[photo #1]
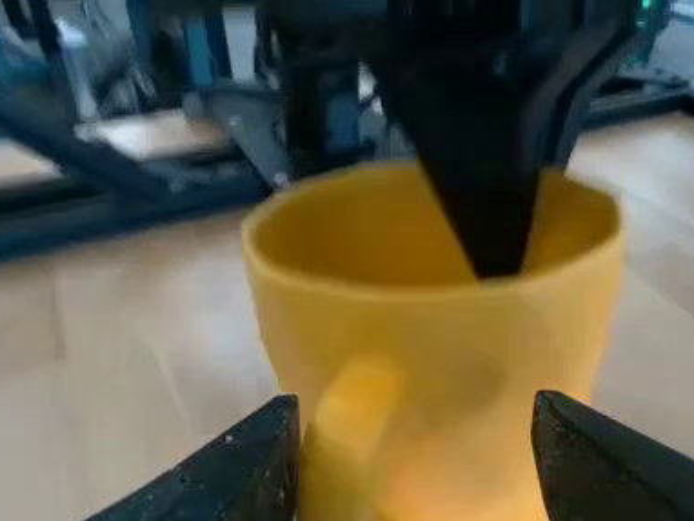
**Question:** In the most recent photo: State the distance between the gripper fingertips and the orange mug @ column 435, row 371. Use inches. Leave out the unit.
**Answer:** 0.5

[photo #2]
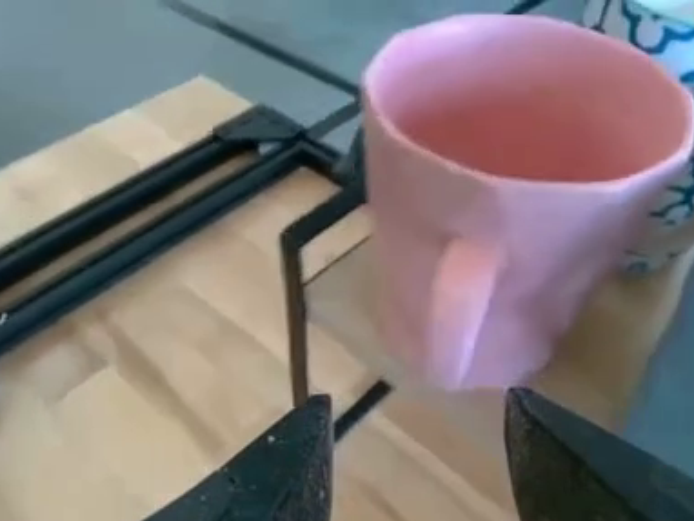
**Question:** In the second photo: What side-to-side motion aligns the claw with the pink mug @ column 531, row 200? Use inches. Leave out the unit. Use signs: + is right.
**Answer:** 1.1

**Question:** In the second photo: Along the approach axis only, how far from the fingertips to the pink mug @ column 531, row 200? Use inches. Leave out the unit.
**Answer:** 1.7

